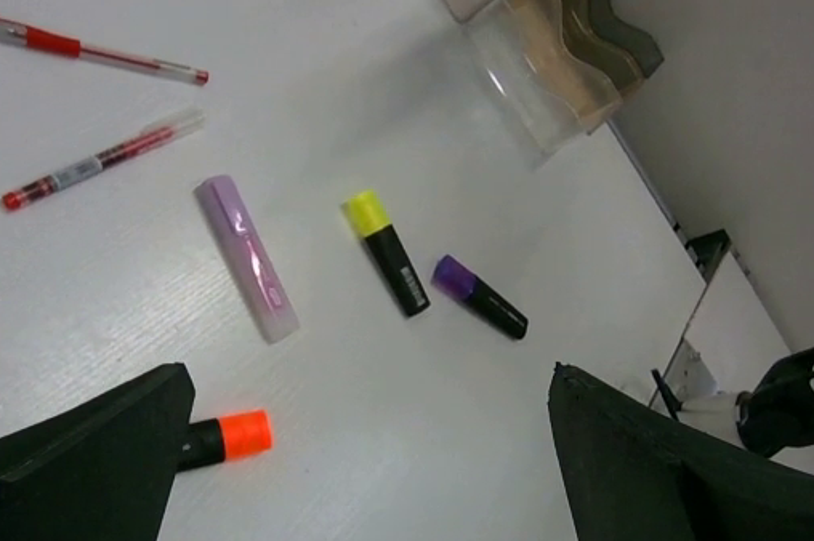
Using only one horizontal arrow key, which one, left or right, walks a crosshair from the purple highlighter at [479, 296] onto the lilac marker at [247, 260]?
Answer:
left
Which side of the lilac marker at [247, 260], right or left as the camera sees it, would you poke so that it slides closer to the yellow highlighter at [386, 252]?
Answer:
left
To shift a digital zoom from framing the orange highlighter at [234, 437] to framing the yellow highlighter at [386, 252], which horizontal direction must the view pan in the image, right or left?
Answer:
right
If the screen darkens row by row starting at the bottom, which of the orange highlighter at [234, 437] or the lilac marker at [247, 260] goes dark first?
Answer:
the orange highlighter
Which edge of the image, left or right, should be trimmed inward to remove the orange highlighter at [234, 437] while keeping the purple highlighter at [479, 296]?
Answer:
left
